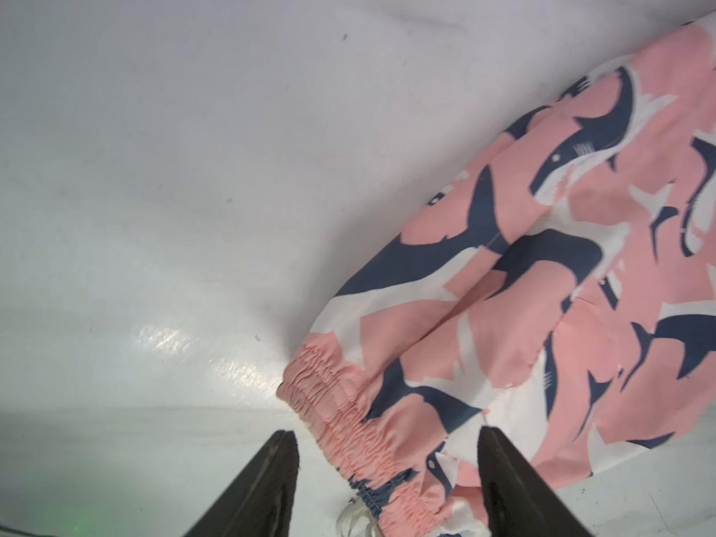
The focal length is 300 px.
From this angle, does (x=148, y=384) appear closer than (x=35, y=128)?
No

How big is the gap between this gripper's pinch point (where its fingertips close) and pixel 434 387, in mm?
70

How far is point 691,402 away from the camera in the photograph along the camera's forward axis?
250 mm

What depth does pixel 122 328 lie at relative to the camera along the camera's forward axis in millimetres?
163

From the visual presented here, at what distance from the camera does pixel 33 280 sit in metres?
0.150

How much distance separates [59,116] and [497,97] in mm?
247

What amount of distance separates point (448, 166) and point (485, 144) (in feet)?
0.106

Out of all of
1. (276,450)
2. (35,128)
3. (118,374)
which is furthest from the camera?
(118,374)

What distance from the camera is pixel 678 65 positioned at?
18.0 cm

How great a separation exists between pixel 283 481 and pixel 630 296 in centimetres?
27.5

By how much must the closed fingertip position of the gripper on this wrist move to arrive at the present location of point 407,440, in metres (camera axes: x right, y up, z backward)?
(0.022, -0.033, -0.059)

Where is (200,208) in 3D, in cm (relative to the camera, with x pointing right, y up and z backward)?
(-8.4, 3.0, -16.5)

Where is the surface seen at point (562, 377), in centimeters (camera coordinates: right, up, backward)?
(13.0, -6.5, -18.5)

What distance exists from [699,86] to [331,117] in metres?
0.243

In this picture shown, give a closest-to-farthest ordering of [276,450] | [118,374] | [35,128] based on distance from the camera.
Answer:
1. [276,450]
2. [35,128]
3. [118,374]

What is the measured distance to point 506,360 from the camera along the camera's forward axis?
0.151 m

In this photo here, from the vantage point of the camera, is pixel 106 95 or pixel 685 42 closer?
pixel 106 95

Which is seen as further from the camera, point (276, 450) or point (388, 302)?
point (388, 302)

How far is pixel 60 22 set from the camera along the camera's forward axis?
0.140 meters

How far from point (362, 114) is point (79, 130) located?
5.53 inches

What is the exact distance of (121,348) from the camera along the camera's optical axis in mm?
164

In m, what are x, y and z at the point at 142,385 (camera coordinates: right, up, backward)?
(-0.117, -0.060, -0.169)

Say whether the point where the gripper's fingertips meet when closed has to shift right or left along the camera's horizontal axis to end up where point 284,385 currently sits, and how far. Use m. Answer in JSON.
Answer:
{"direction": "left", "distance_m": 0.043}

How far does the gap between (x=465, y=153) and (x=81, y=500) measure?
29.8 cm

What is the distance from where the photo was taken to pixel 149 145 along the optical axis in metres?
0.155

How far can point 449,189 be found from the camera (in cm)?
18.2

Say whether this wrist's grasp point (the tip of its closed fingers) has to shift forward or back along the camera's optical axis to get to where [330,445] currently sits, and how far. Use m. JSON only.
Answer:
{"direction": "forward", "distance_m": 0.061}
